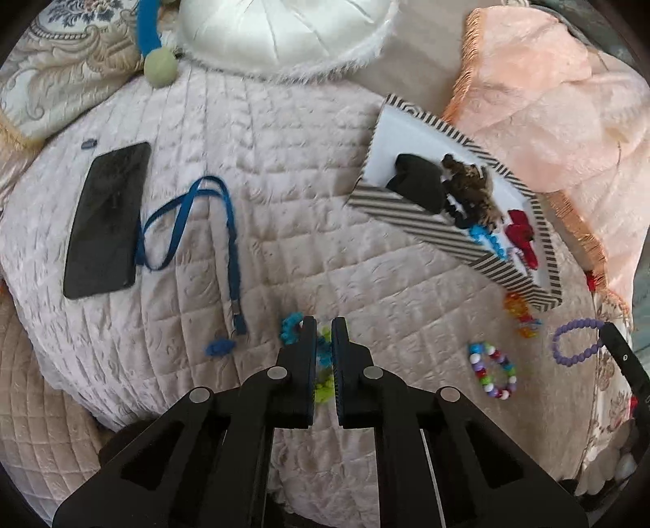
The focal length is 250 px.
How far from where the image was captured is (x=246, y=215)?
0.588 ft

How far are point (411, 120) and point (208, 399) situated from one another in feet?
1.348

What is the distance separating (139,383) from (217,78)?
402 millimetres

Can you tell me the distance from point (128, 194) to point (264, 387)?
20.4cm

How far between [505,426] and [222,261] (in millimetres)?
309

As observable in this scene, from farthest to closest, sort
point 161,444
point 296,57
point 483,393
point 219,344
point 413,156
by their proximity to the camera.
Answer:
point 296,57, point 413,156, point 483,393, point 219,344, point 161,444

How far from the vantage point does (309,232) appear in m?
0.202

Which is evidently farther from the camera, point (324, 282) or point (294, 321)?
point (324, 282)

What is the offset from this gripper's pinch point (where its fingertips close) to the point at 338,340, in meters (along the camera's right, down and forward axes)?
(0.007, -0.004, -0.028)

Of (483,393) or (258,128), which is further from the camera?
(258,128)

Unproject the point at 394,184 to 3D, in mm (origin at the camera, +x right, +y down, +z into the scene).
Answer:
(63, -71, 204)

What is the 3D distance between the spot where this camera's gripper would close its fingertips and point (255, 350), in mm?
48

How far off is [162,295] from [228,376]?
7.2 centimetres

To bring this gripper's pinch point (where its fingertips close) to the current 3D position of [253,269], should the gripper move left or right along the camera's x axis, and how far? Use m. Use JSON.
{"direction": "left", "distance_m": 0.045}

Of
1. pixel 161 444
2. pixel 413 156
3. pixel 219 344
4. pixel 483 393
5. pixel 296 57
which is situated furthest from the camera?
pixel 296 57

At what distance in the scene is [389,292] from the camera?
19.7cm

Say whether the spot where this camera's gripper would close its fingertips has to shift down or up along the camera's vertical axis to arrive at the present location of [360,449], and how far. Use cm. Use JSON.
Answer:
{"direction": "down", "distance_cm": 9.2}

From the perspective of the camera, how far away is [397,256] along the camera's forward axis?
216mm

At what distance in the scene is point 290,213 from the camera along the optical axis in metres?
0.205

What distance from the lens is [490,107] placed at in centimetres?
30.3

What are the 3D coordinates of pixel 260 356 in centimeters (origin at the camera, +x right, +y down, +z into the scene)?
(-3.8, 5.6, 14.6)

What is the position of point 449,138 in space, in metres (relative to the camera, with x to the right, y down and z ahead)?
(0.204, -0.204, 0.324)

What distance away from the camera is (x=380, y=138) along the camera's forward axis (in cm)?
28.6

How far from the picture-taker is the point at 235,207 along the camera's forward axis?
0.585 feet

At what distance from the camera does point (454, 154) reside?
332 millimetres

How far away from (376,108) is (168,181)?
1.079ft

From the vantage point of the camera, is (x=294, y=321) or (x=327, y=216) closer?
(x=294, y=321)
